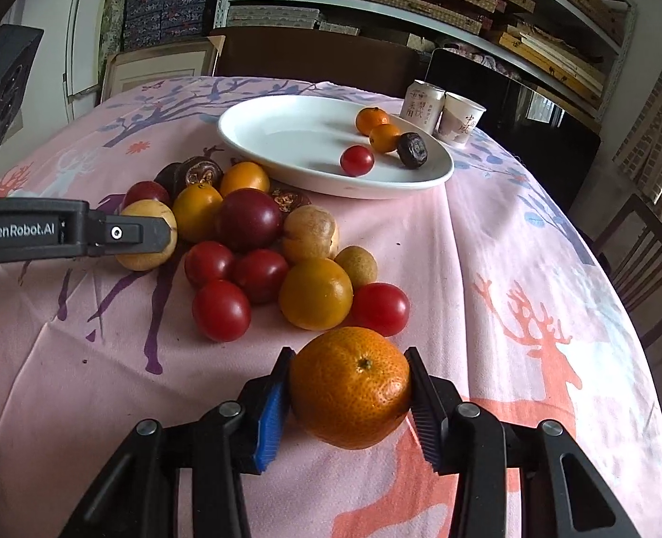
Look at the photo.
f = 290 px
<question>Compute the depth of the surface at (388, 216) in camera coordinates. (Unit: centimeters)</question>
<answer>24.3 cm.</answer>
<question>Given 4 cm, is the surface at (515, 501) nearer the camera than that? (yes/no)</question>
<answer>no</answer>
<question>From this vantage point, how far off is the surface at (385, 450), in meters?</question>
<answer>Approximately 0.110 m.</answer>
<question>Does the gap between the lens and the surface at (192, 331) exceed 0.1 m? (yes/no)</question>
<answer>yes</answer>
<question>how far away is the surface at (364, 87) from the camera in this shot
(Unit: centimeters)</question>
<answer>Looks like 102.8 cm.</answer>
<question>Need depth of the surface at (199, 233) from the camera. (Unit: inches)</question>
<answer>Estimated at 6.6 in.</answer>
